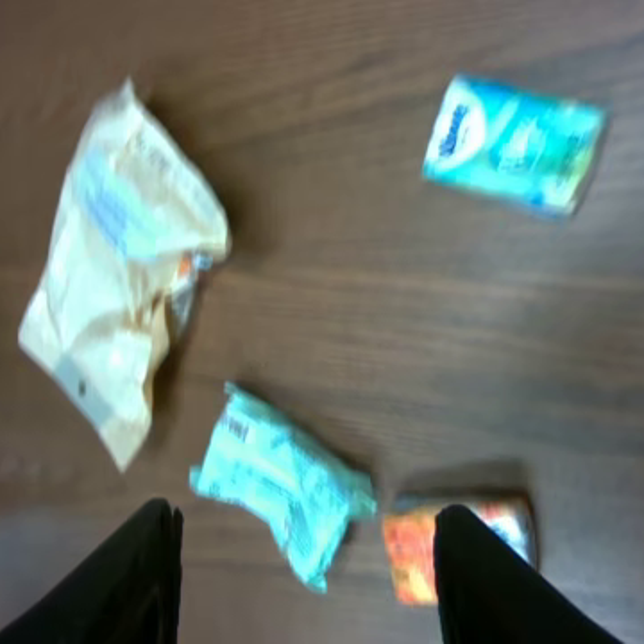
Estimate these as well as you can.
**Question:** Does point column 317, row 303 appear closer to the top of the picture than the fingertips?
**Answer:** yep

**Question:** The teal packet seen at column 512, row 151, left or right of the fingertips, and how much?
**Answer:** 8.7 cm to the right

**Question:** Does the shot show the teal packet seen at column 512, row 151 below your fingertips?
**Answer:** nope

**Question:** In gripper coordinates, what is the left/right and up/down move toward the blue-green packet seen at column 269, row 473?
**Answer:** 3.4 cm to the left, then 16.0 cm down

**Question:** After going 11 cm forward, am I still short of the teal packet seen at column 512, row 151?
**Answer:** yep

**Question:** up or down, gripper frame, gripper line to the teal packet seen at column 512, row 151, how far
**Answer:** 3.1 cm up

